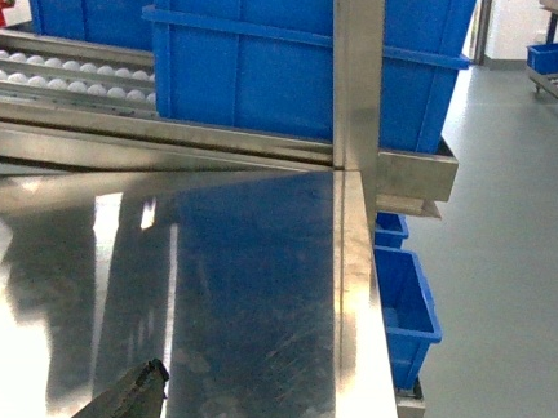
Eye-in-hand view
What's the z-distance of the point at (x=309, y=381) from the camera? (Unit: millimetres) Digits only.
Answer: 376
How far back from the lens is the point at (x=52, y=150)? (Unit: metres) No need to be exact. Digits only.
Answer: 0.80
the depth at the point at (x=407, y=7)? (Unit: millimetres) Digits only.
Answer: 738
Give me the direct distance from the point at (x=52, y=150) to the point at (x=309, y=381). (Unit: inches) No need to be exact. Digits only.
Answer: 23
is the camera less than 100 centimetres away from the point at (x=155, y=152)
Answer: yes
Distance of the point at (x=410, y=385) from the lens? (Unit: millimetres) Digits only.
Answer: 1084
